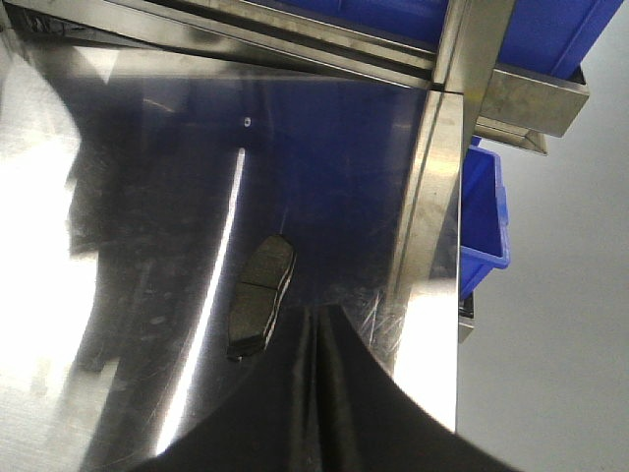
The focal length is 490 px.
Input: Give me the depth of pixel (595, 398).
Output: The camera is separated from pixel (595, 398) by 1140 mm.
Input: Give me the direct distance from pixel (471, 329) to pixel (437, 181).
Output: Pixel (471, 329) and pixel (437, 181) are 614 mm apart.
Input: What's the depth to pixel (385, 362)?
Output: The range from the camera to pixel (385, 362) is 339 mm.
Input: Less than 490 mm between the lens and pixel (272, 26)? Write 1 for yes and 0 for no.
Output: 0
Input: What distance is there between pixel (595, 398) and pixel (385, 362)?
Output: Going straight from pixel (595, 398) to pixel (385, 362) covers 1050 mm.
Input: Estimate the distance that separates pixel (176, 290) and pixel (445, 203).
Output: As the crow flies, pixel (176, 290) to pixel (445, 203) is 250 mm.
